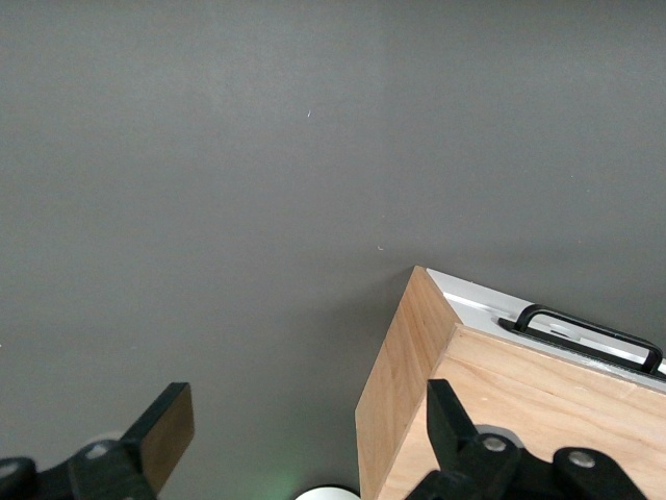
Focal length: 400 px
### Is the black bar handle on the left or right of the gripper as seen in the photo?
right

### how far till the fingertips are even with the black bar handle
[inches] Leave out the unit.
10.3

